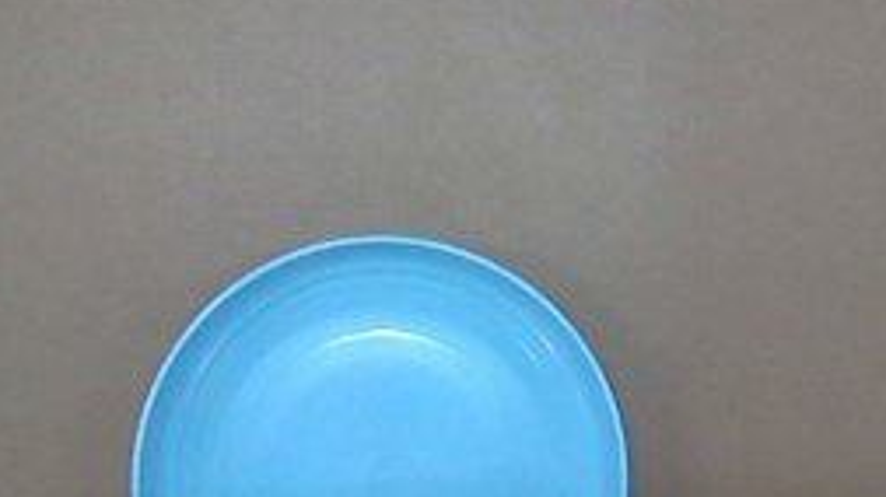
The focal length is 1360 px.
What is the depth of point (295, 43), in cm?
56.8
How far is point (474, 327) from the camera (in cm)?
55.8
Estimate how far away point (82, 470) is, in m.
0.560
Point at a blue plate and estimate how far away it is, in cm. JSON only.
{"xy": [383, 460], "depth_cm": 55.7}
